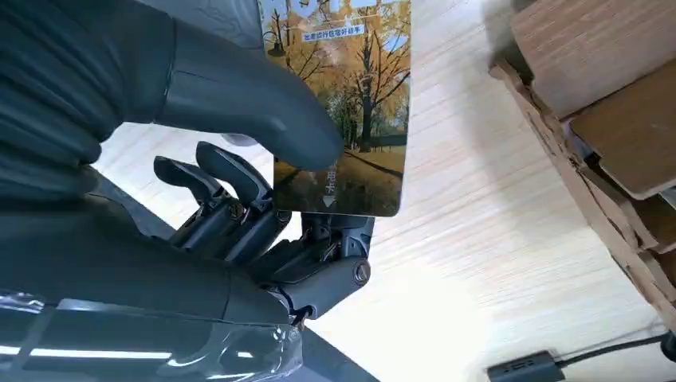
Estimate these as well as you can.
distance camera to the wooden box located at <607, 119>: 14.1 cm.
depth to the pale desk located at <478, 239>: 25.4 cm.
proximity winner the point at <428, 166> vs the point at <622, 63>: The point at <622, 63>.
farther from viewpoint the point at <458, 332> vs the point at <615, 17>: The point at <458, 332>.
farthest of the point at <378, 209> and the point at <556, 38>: The point at <556, 38>.
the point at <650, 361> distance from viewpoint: 38.5 cm.
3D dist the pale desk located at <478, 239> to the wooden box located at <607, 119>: 13.0 cm.
